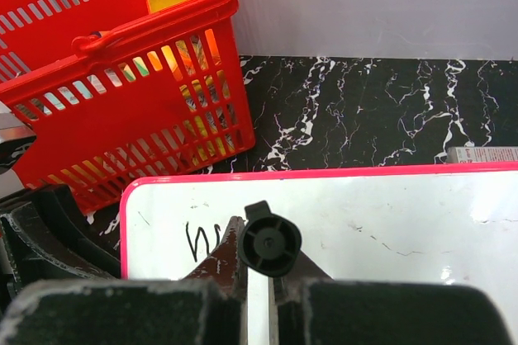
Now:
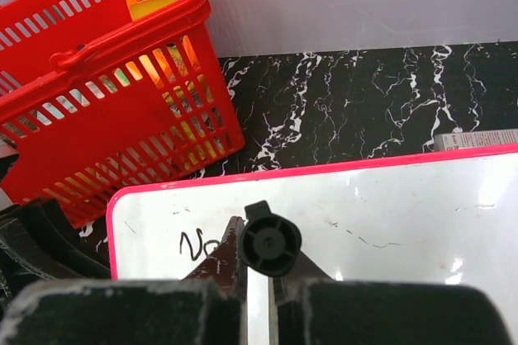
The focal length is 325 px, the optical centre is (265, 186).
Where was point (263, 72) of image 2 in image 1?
[276, 73]
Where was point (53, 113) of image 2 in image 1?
[67, 98]
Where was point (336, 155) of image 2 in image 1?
[347, 161]
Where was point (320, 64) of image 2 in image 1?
[334, 69]
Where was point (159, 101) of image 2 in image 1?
[176, 94]
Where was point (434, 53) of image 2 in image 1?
[448, 66]
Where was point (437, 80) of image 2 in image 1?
[450, 93]
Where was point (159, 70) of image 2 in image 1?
[180, 62]
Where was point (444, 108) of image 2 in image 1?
[457, 122]
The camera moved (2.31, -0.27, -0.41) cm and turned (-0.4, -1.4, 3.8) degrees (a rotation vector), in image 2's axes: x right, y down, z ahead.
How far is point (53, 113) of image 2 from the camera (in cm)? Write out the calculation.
Same point in image 1: (67, 98)
Lens distortion: small
Corrected for the turn = (67, 98) rotated by (0.4, 1.4, -3.8) degrees = (72, 110)
Shift in x = 72 - 53 = 19 px
Pixels from centre = 72 - 265 = -193 px
Depth = (focal length × move right - pixels from centre × move ahead) / shift = (325 × 2.31 - (-193) × (-0.41)) / 19 = (750.75 - 79.13) / 19 = 671.62 / 19 = 35.3 cm
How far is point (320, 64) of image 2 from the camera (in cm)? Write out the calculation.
Same point in image 1: (334, 69)
Lens distortion: small
Corrected for the turn = (334, 69) rotated by (0.4, 1.4, -3.8) degrees = (334, 61)
Shift in x = 334 - 320 = 14 px
Pixels from centre = 334 - 265 = 69 px
Depth = (focal length × move right - pixels from centre × move ahead) / shift = (325 × 2.31 - 69 × (-0.41)) / 14 = (750.75 - (-28.29)) / 14 = 779.04 / 14 = 55.6 cm
